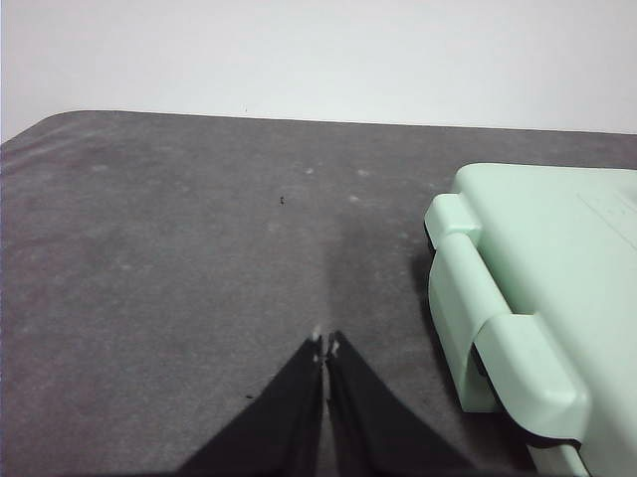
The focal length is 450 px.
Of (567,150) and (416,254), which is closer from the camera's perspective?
(416,254)

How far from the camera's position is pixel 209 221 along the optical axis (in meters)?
0.417

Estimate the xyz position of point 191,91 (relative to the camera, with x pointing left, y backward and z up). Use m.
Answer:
(0.198, -0.668, 0.217)

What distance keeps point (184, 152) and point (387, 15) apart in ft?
1.100

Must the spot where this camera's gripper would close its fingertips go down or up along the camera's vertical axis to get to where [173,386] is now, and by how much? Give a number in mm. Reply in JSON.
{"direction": "down", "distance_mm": 54}

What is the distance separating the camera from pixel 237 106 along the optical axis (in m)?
0.681

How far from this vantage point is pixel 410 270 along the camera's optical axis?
1.204 feet

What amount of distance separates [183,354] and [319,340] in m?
0.176

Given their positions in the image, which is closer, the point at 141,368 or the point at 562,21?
the point at 141,368

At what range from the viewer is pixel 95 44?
24.74 inches

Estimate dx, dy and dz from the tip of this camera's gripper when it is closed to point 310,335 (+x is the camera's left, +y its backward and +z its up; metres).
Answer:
(0.012, -0.175, -0.034)

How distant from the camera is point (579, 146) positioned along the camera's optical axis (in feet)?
2.139

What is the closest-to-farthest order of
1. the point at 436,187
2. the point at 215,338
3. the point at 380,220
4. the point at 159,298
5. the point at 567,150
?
the point at 215,338 < the point at 159,298 < the point at 380,220 < the point at 436,187 < the point at 567,150

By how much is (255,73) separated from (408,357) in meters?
0.512

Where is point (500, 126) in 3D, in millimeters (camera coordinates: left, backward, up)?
(-275, -718, 178)

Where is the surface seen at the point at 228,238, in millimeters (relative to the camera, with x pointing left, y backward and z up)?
(85, -392, 0)

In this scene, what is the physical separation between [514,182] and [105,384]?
0.288m

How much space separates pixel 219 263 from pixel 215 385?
12.1 cm

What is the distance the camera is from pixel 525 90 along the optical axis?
0.689 m

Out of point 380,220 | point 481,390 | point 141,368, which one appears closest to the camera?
point 481,390

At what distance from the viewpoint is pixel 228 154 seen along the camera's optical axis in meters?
0.559

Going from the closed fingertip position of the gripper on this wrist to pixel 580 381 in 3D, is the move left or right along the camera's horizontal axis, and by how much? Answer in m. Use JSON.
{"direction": "right", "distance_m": 0.097}

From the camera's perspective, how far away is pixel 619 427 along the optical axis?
6.20 inches

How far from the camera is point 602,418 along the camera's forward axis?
0.538 ft

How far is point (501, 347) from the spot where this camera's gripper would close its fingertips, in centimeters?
10.6

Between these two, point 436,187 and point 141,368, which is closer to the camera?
point 141,368

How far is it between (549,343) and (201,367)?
0.620ft
